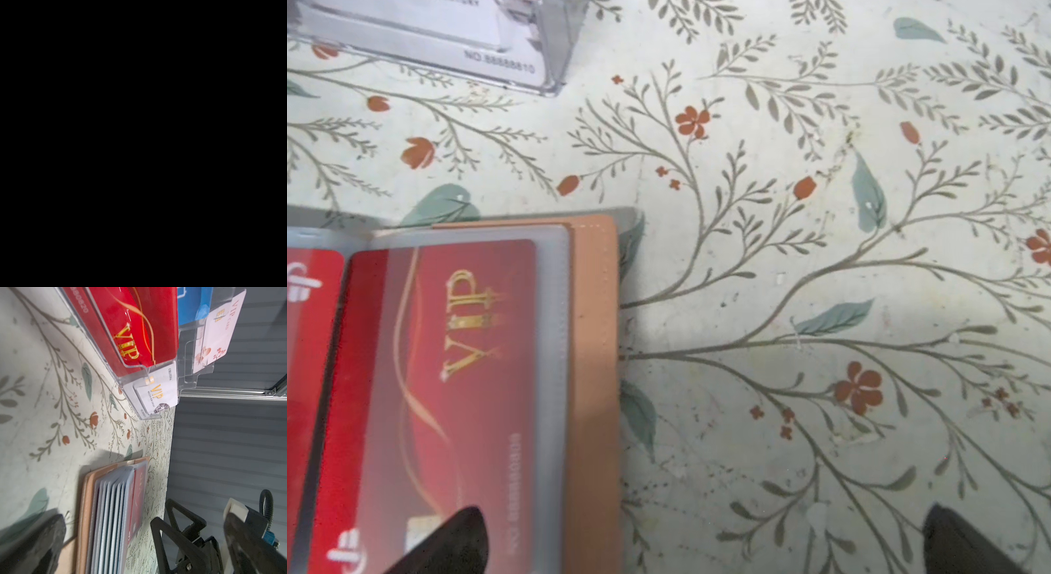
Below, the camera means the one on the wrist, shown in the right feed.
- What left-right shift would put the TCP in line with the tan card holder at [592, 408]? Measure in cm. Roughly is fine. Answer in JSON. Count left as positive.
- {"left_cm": 3}
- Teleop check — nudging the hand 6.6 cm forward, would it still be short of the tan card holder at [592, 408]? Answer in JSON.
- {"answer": false}
